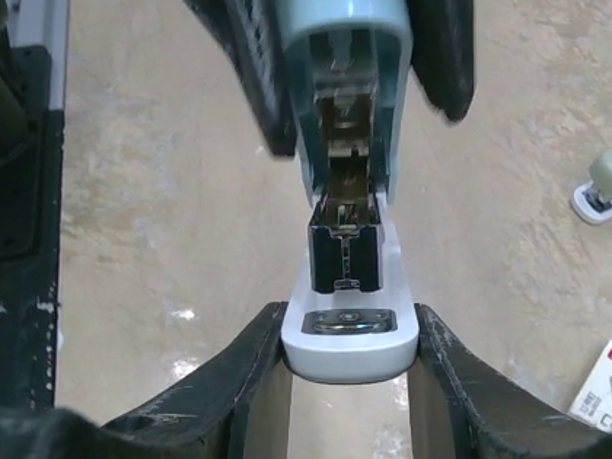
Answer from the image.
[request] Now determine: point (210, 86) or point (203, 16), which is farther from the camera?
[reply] point (210, 86)
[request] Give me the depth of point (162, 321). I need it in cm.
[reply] approximately 36.2 centimeters
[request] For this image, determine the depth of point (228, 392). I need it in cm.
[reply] approximately 8.5 centimeters
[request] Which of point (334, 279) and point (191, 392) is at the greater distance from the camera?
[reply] point (334, 279)
